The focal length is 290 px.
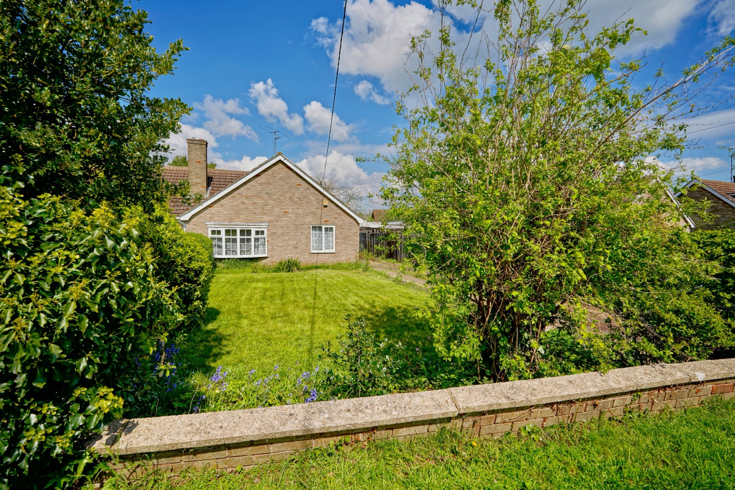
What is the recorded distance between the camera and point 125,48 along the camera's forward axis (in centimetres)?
274

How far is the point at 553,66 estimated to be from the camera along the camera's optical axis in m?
2.62

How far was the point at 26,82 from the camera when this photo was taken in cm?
224

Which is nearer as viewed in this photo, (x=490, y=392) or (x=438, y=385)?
(x=490, y=392)

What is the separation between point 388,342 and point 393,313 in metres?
2.19

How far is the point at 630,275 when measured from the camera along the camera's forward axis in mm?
3010

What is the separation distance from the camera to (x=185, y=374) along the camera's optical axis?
3.92 metres

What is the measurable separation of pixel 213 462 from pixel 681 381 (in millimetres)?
4548

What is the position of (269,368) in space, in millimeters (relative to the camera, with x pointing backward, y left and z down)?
(-4258, 1466, 1844)

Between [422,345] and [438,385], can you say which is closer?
[438,385]

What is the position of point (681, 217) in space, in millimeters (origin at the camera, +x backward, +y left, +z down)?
(-2865, -3147, -281)

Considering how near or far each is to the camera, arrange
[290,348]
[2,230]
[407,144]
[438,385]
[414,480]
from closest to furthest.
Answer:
[2,230]
[414,480]
[438,385]
[407,144]
[290,348]

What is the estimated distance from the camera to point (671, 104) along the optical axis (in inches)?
115

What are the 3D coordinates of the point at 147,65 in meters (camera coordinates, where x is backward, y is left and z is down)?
(-2.97, 2.29, -1.87)

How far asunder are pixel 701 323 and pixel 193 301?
26.1 feet

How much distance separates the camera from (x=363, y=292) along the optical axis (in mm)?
9930

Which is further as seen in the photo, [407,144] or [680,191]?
[407,144]

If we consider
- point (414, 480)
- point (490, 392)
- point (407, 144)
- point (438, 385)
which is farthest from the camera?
point (407, 144)

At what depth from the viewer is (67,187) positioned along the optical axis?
2.48m

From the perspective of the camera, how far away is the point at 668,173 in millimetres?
2787

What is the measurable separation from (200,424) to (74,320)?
111cm

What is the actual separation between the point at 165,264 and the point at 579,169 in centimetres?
644

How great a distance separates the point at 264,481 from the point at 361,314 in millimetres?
5282
